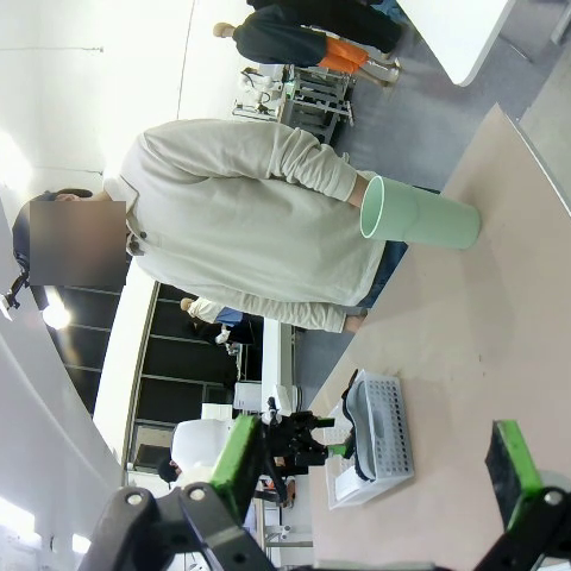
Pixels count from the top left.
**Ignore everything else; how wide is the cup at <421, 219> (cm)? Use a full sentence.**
The cup at <421, 219> is approximately 7.2 centimetres in width.

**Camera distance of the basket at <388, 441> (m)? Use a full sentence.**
The distance between the lens and the basket at <388, 441> is 0.700 metres.

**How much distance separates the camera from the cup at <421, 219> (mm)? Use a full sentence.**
The estimated depth of the cup at <421, 219> from the camera is 562 millimetres.

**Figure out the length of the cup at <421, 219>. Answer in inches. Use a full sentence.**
The length of the cup at <421, 219> is about 6.8 inches.

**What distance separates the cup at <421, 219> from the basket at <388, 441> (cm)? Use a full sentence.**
Measured in 3D, the distance from the cup at <421, 219> to the basket at <388, 441> is 37.7 centimetres.

